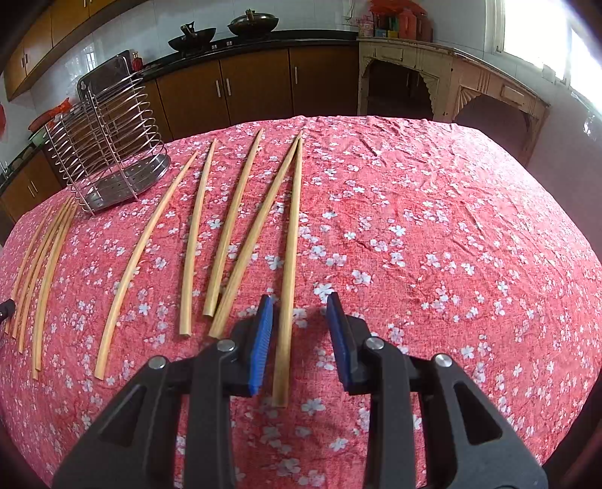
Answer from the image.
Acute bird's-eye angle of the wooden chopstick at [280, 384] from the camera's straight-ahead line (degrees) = 4
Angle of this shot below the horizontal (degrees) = 50
